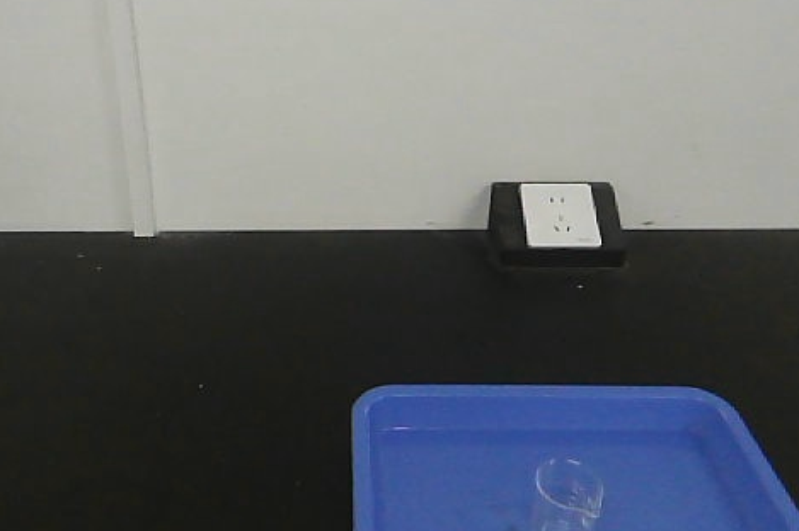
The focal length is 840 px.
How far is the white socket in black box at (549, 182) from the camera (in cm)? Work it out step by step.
Opposite edges: (491, 182), (607, 181)
True size ≈ 14.3 cm
Size in pixels = √((607 − 491)² + (182 − 181)²) = 116 px
Distance = focal length × true size / size in pixels = 840 × 14.3 / 116 = 103.6 cm
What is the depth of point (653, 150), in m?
1.035
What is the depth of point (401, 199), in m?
1.052
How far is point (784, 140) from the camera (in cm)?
102.4
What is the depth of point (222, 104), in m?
0.996
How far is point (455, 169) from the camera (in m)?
1.035
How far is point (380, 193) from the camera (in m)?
1.046
